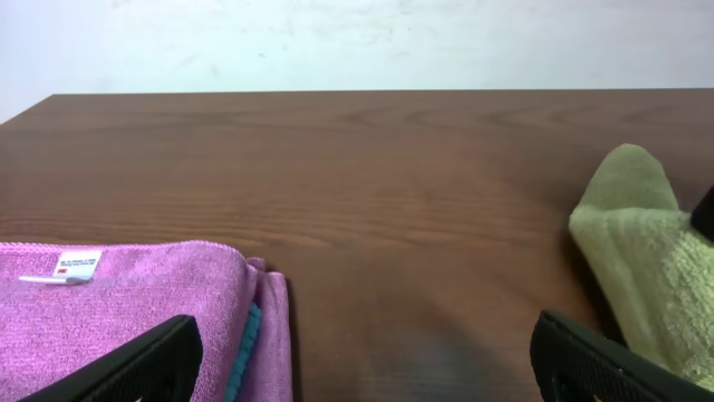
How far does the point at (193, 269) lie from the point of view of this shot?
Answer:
Approximately 20.0cm.
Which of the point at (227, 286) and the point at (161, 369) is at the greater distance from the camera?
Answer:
The point at (227, 286).
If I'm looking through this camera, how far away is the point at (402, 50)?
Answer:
Approximately 58.2cm.
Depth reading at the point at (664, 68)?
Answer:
Approximately 57.9cm.
